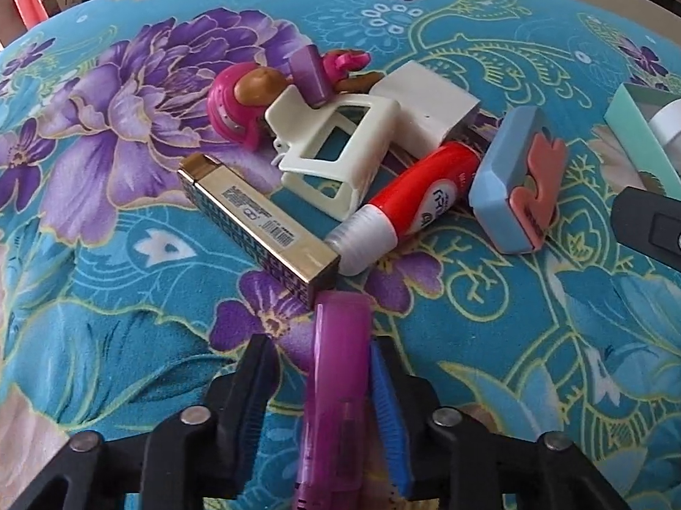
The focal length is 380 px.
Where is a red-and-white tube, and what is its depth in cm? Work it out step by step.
Location: (430, 187)
Opposite edges: (388, 184), (420, 229)
Size in the image = √((420 - 388)² + (229 - 184)²) = 55 px
True size ≈ 2.1 cm
Distance from the camera = focal length · true size / size in the image = 380 · 2.1 / 55 = 14.5 cm
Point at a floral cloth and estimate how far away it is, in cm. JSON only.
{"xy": [46, 289], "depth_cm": 14.3}
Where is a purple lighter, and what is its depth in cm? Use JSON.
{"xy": [332, 446], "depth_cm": 9.9}
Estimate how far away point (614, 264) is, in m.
0.137
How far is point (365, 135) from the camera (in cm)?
14.1
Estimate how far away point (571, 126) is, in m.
0.181
